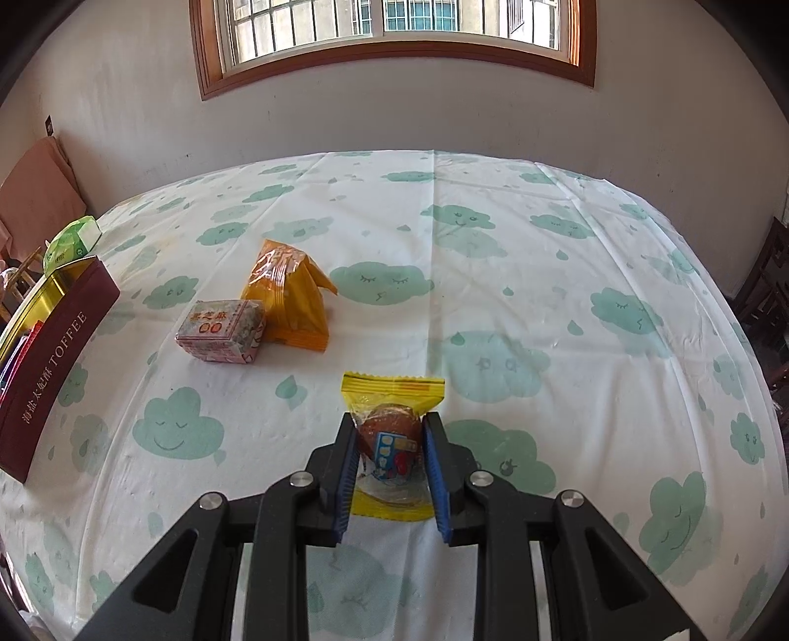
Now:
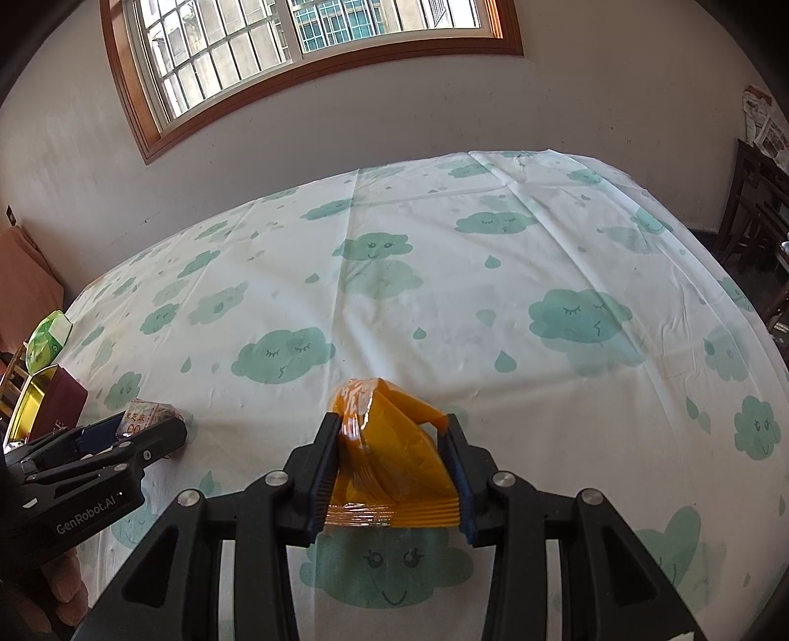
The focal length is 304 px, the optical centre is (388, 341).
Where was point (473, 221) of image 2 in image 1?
[544, 220]
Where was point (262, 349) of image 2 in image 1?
[355, 274]
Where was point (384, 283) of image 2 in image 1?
[473, 246]
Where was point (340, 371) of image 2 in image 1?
[441, 304]
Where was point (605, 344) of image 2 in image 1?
[644, 337]
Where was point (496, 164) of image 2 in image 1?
[560, 180]
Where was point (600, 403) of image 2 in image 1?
[641, 375]
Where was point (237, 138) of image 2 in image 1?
[301, 96]
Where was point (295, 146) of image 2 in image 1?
[356, 116]
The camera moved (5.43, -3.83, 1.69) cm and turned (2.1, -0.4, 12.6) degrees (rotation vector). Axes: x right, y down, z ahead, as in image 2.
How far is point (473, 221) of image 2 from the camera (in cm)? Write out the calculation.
In image 1: (544, 220)
Lens distortion: too large to triangulate
Depth by eye ≈ 24.2 cm
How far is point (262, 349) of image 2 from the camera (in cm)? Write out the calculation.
In image 1: (355, 274)
Lens distortion: too large to triangulate
Depth by eye ≈ 18.9 cm
